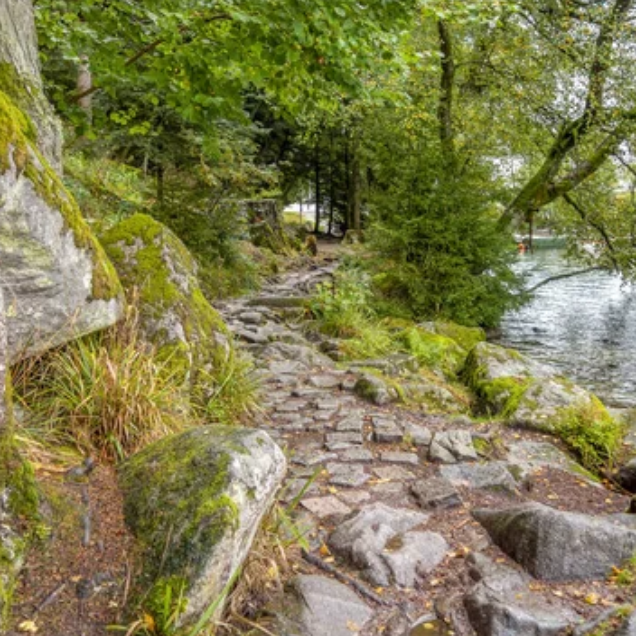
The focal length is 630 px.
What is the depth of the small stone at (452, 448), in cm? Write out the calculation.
Opposite edges: (428, 451), (476, 451)
Physical size ≈ 39.6 cm
Size in the image = 476 - 428 = 48 px
Depth = focal length × physical size / size in the image = 630 × 39.6 / 48 = 519.8 cm
